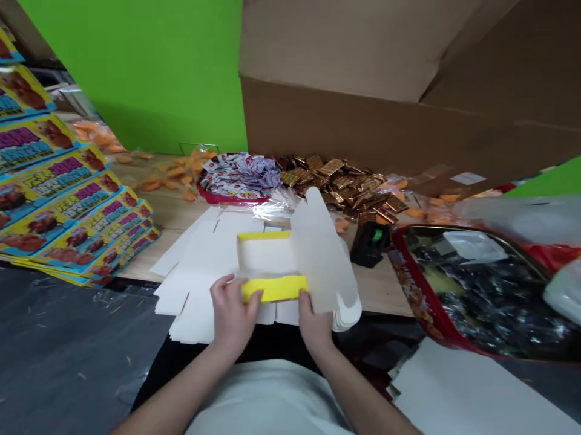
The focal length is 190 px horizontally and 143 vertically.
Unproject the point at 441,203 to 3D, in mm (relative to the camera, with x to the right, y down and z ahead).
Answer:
(514, -64, 732)

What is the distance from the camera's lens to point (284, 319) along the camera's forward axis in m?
0.383

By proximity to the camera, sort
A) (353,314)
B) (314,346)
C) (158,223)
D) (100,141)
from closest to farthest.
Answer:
(314,346) → (353,314) → (158,223) → (100,141)

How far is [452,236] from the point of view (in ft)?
1.889

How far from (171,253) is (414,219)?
2.429 feet

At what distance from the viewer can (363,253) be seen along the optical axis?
496 millimetres

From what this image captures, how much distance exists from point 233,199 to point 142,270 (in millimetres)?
333

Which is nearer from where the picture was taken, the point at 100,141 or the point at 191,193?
the point at 191,193

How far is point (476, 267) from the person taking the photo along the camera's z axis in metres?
0.576

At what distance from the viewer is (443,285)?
1.715ft

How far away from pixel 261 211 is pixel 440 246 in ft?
1.607

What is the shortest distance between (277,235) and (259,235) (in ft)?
0.159

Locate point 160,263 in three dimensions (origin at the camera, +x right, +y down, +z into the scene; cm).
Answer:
(-30.8, 14.4, 41.7)

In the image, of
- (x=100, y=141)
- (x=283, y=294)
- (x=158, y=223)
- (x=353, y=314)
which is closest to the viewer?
(x=283, y=294)

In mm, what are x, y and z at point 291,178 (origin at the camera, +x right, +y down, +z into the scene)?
(0, -159, 600)

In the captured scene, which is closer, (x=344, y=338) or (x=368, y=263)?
(x=368, y=263)

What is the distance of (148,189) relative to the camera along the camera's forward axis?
0.580 meters

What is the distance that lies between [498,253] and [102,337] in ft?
5.019

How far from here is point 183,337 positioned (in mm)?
328

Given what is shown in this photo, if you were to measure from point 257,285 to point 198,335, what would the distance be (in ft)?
0.516

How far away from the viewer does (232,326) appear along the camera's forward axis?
288 millimetres

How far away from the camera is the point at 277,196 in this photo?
562 mm

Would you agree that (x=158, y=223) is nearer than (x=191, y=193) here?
Yes
